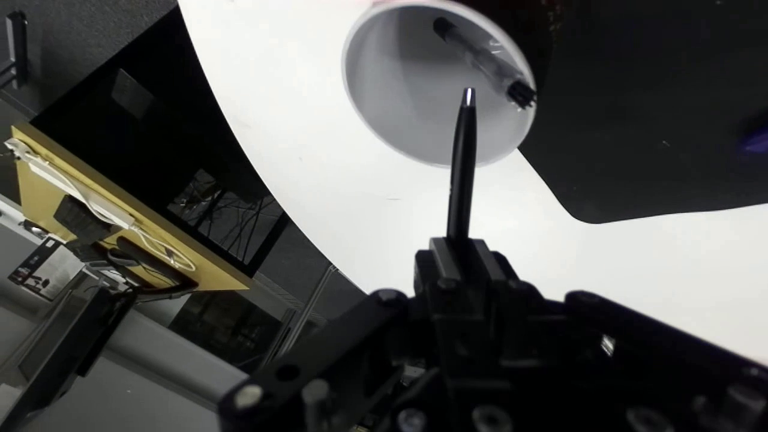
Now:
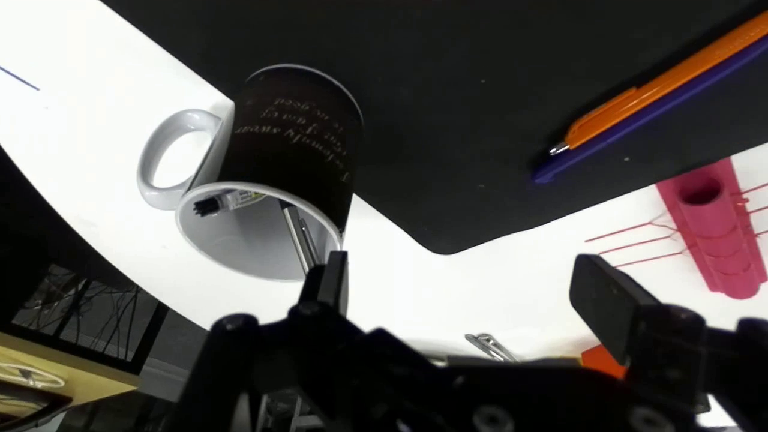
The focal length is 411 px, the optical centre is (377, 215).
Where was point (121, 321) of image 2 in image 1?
[241, 233]
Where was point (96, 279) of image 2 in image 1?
[230, 190]
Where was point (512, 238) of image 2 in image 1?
[684, 218]
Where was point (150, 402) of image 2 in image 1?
[250, 310]
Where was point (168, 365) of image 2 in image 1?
[271, 281]
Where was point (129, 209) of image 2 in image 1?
[280, 115]
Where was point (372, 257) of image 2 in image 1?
[503, 208]
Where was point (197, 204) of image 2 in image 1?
moved
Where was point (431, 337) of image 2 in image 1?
hidden
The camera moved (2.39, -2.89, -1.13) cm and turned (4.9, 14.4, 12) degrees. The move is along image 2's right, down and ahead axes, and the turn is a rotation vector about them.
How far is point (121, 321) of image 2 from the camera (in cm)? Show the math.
Match in image 1: (241, 233)
Lens distortion: small
Corrected for the turn = (241, 233) rotated by (-4.9, -14.4, -12) degrees = (123, 317)
Shift in y = 317 - 321 = -4 px, too small to triangulate
Depth by eye ≈ 225.5 cm
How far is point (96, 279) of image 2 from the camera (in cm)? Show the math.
Match in image 1: (230, 190)
Lens distortion: small
Corrected for the turn = (230, 190) rotated by (-4.9, -14.4, -12) degrees = (101, 271)
Shift in y = 271 - 279 = -8 px, too small to triangulate
Depth by eye ≈ 120.8 cm
